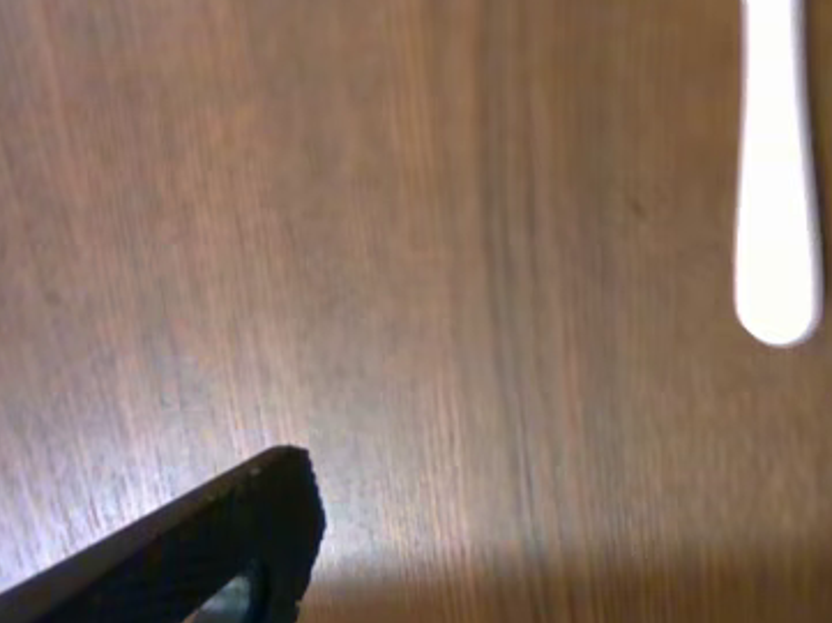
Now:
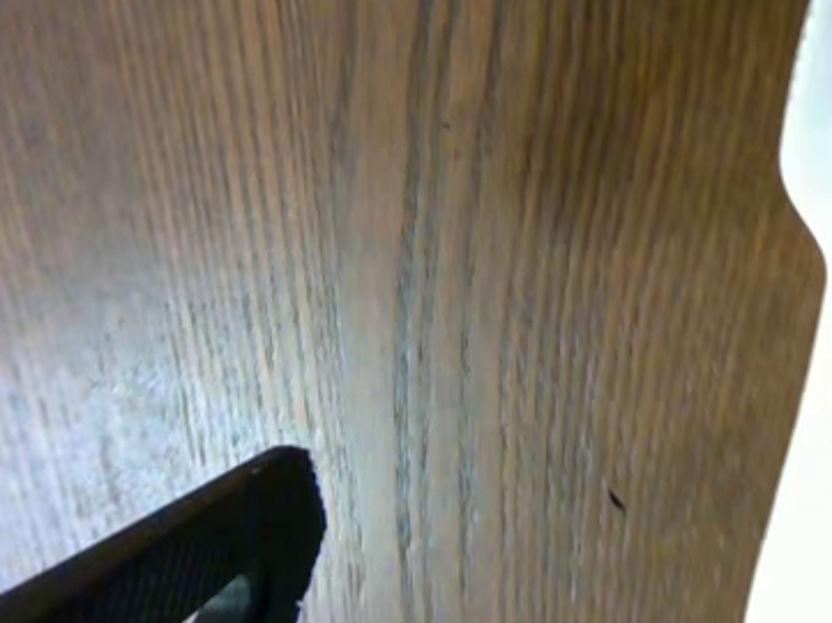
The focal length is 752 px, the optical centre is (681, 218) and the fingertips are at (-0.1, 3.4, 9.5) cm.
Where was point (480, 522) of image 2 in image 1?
[545, 241]
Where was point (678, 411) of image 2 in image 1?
[671, 127]
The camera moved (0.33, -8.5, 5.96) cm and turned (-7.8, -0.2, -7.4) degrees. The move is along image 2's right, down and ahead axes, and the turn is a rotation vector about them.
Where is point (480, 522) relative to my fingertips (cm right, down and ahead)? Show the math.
Match in image 1: (545, 241)
Lens distortion: small
With the camera's turn undone = (545, 241) rotated by (7.8, 0.2, 7.4) degrees = (552, 121)
Disparity in y = 121 - 522 = -401 px
Pixels from centre = 121 - 218 = -97 px
Depth = (focal length * move down - pixels from centre * move ahead) / disparity = (752 * (-8.5) - (-97) * 5.96) / (-401) = (-6392 - (-578.12)) / (-401) = -5813.88 / (-401) = 14.5 cm
Right of the camera = (x - centre x) * depth / focal length = (480 - 681) * 14.5 / 752 = -3.9 cm
Down from the camera = (y - centre y) * depth / focal length = (522 - 218) * 14.5 / 752 = 5.9 cm
From the fingertips = (right, down, depth) - fingertips = (-3.9, 5.9, 14.5) - (-0.1, 3.4, 9.5) = (-3.8, 2.5, 5.0) cm
Between the fingers? no
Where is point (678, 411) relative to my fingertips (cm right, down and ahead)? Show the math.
Match in image 1: (671, 127)
Lens distortion: small
With the camera's turn undone = (671, 127) rotated by (7.8, 0.2, 7.4) degrees = (692, 21)
Disparity in y = 21 - 411 = -390 px
Pixels from centre = 21 - 218 = -197 px
Depth = (focal length * move down - pixels from centre * move ahead) / disparity = (752 * (-8.5) - (-197) * 5.96) / (-390) = (-6392 - (-1174.12)) / (-390) = -5217.88 / (-390) = 13.4 cm
Right of the camera = (x - centre x) * depth / focal length = (678 - 681) * 13.4 / 752 = -0.1 cm
Down from the camera = (y - centre y) * depth / focal length = (411 - 218) * 13.4 / 752 = 3.4 cm
From the fingertips = (right, down, depth) - fingertips = (-0.1, 3.4, 13.4) - (-0.1, 3.4, 9.5) = (0.0, 0.0, 3.9) cm
Between the fingers? no
